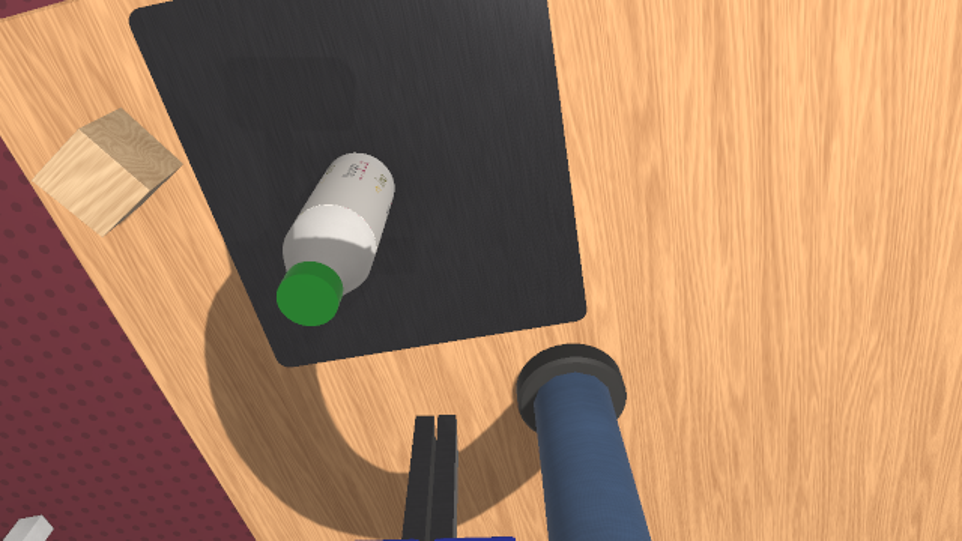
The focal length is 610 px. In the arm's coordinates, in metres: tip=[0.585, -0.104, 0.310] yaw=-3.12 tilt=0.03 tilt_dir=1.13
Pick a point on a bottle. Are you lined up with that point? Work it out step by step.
Bottle: at (334, 238)
Where the gripper would land: (463, 105)
Error right in the image ≈ -0.067 m
Error up in the image ≈ -0.038 m
Image right, in the arm's axes = (cos(yaw), sin(yaw)) = (cos(-3.12), sin(-3.12)) = (-1.000, -0.022)
Image up, in the arm's axes = (-sin(yaw), cos(yaw)) = (0.022, -1.000)
Move = error right × image right + error up × image up = -0.067 × (-1.000, -0.022) + (-0.038) × (0.022, -1.000) = (0.066, 0.039) m
New position = tip + move = (0.585, -0.104) + (0.066, 0.039) = (0.651, -0.065) m
Distance to move = √(0.066² + 0.039²) = 0.077 m
Lined up (within 0.02 m)? 0.077 ≥ 0.02, so no
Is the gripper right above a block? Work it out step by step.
Block: at (107, 170)
Where the gripper would land: (463, 105)
Error right in the image ≈ -0.218 m
Error up in the image ≈ -0.022 m
Image right, in the arm's axes = (cos(yaw), sin(yaw)) = (cos(-3.12), sin(-3.12)) = (-1.000, -0.022)
Image up, in the arm's axes = (-sin(yaw), cos(yaw)) = (0.022, -1.000)
Move = error right × image right + error up × image up = -0.218 × (-1.000, -0.022) + (-0.022) × (0.022, -1.000) = (0.218, 0.027) m
New position = tip + move = (0.585, -0.104) + (0.218, 0.027) = (0.803, -0.077) m
Distance to move = √(0.218² + 0.027²) = 0.220 m
Lined up (within 0.02 m)? 0.220 ≥ 0.02, so no
